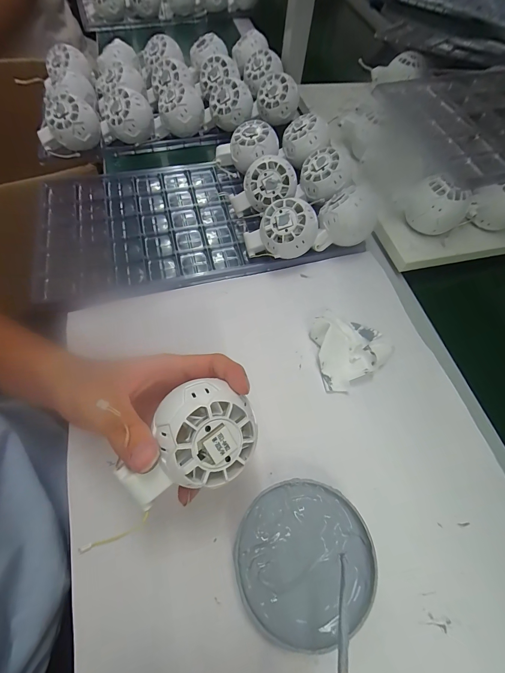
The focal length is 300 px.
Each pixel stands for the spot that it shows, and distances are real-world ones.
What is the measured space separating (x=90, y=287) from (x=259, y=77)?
42.2 cm

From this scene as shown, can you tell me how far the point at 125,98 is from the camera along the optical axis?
0.391m

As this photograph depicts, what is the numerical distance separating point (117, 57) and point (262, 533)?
0.646 m

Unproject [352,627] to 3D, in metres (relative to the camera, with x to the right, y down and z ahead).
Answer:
(0.067, 0.196, 0.201)

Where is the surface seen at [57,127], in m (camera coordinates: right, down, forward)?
(-0.256, -0.275, 0.395)

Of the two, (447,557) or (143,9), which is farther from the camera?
(143,9)

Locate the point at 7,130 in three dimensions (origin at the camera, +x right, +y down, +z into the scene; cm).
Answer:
(-49.8, -41.9, 60.9)

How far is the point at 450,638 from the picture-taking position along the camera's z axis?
0.212 m

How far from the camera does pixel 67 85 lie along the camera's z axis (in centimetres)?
42.3

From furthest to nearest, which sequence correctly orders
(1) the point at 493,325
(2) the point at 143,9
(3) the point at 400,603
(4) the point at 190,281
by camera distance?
1. (1) the point at 493,325
2. (2) the point at 143,9
3. (4) the point at 190,281
4. (3) the point at 400,603

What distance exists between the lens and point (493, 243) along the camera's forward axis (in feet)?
1.193

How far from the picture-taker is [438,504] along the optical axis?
253mm

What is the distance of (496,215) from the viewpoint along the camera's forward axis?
35.0 centimetres

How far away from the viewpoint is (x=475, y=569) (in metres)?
0.231

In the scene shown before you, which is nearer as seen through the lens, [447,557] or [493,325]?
[447,557]

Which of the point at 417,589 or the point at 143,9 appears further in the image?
the point at 143,9

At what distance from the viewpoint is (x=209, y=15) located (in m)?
0.654

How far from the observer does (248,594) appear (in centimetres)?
20.9

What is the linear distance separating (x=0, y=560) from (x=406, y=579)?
0.320m

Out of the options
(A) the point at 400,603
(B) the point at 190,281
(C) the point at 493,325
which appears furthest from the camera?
(C) the point at 493,325

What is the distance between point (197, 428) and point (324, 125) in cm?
41.1

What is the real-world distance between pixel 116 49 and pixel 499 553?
756 mm

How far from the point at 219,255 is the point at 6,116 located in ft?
1.985
